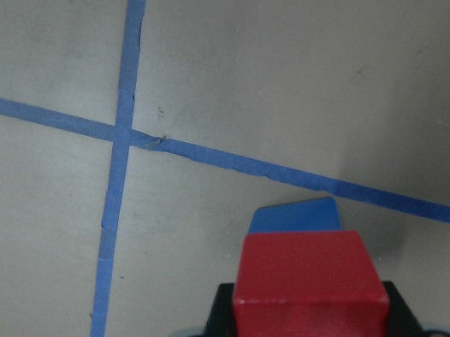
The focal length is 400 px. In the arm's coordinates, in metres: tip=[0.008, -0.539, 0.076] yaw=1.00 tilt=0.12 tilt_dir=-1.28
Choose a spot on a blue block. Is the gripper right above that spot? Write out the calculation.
Blue block: at (316, 214)
Spot straight below the gripper: (304, 304)
Offset right in the picture ≈ 0.007 m
Offset up in the picture ≈ 0.017 m
Picture right, in the arm's axes = (cos(yaw), sin(yaw)) = (cos(1.00), sin(1.00)) = (0.540, 0.841)
Picture up, in the arm's axes = (-sin(yaw), cos(yaw)) = (-0.841, 0.540)
Move = offset right * picture right + offset up * picture up = 0.007 * (0.540, 0.841) + 0.017 * (-0.841, 0.540) = (-0.011, 0.015) m
Target = tip + move = (0.008, -0.539) + (-0.011, 0.015) = (-0.003, -0.524) m
Distance to move = sqrt((-0.011)^2 + 0.015^2) = 0.019 m
Lined up (within 0.02 m)? 0.019 < 0.02, so yes
